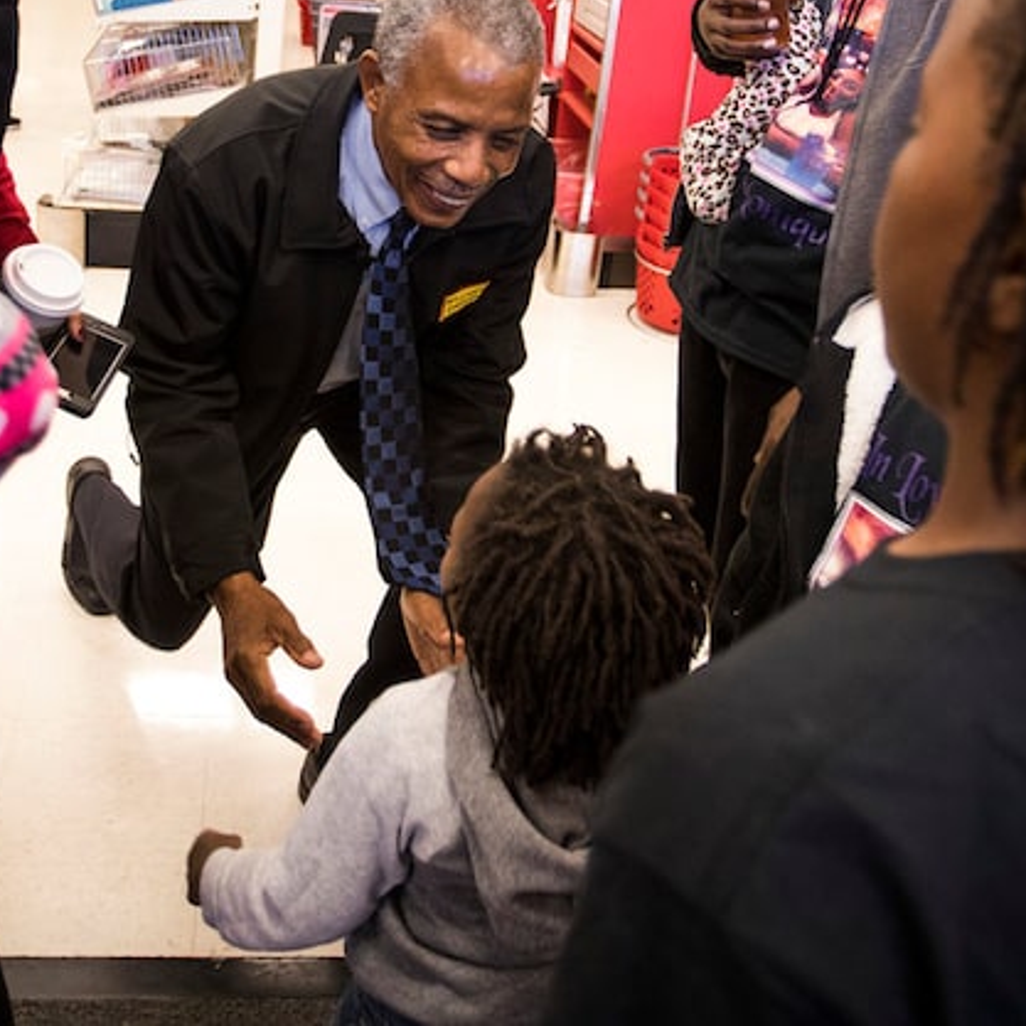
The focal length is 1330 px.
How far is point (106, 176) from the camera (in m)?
4.879
